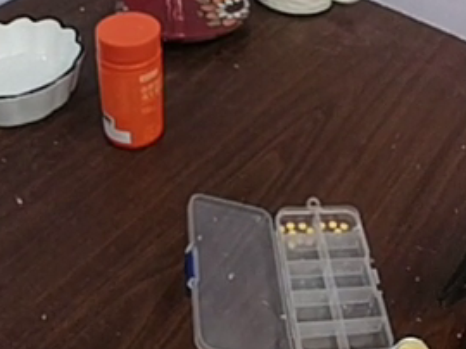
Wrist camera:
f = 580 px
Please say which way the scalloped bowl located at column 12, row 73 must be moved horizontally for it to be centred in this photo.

Right

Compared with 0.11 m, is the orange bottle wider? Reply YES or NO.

NO

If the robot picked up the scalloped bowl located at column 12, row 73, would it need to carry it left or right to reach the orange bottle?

Right

